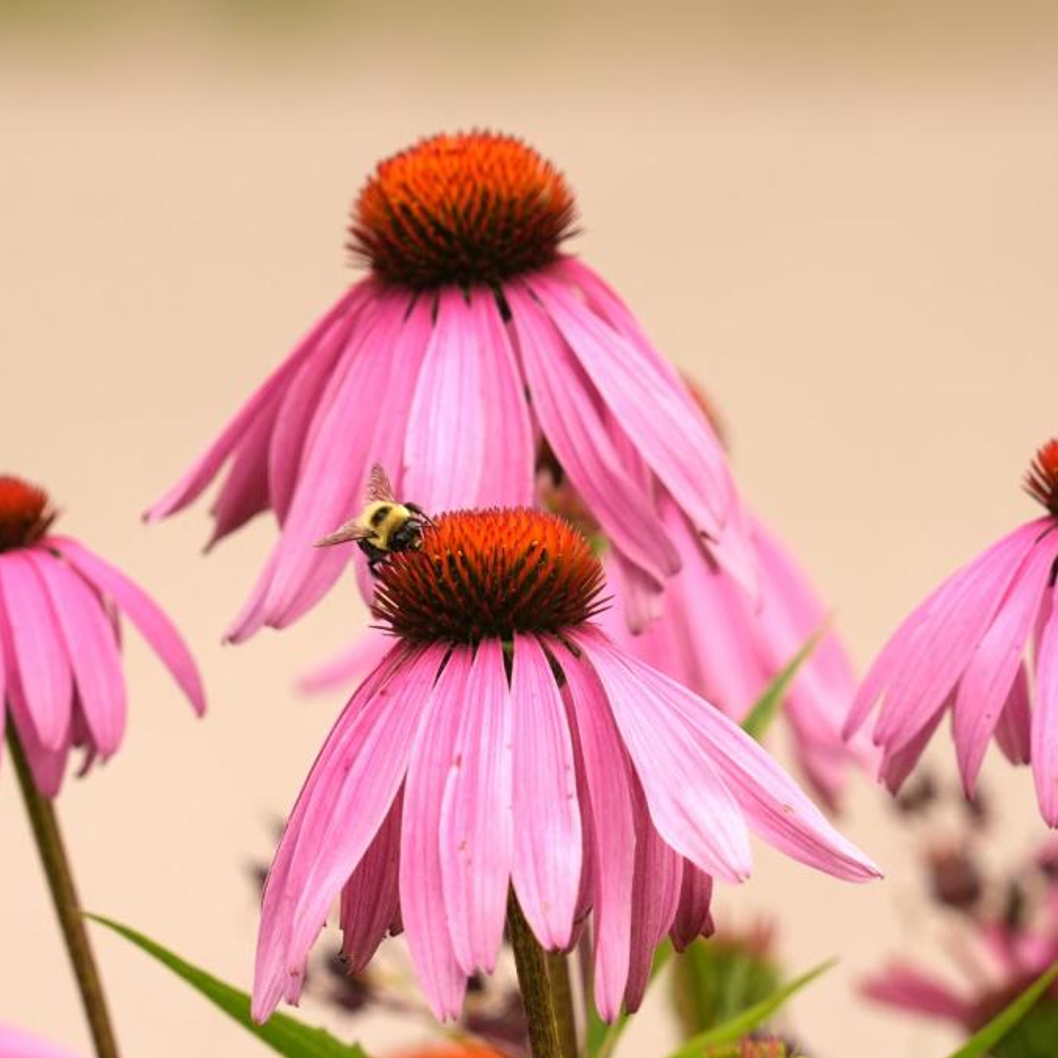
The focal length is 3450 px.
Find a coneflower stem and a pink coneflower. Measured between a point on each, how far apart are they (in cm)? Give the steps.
Coneflower stem: pixel (91, 1000), depth ≈ 54.0 cm
Pink coneflower: pixel (521, 778), depth ≈ 42.0 cm
Difference across the image ≈ 7.2 cm
Depth difference = 54.0 − 42.0 = 12.0 cm
Straight-line distance = √(difference across the image² + depth difference²) = √(7.2² + 12.0²) = 14.0 cm
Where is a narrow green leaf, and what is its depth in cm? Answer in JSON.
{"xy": [268, 1032], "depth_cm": 48.3}
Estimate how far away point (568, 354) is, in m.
0.547
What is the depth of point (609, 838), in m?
0.423
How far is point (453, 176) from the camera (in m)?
0.561
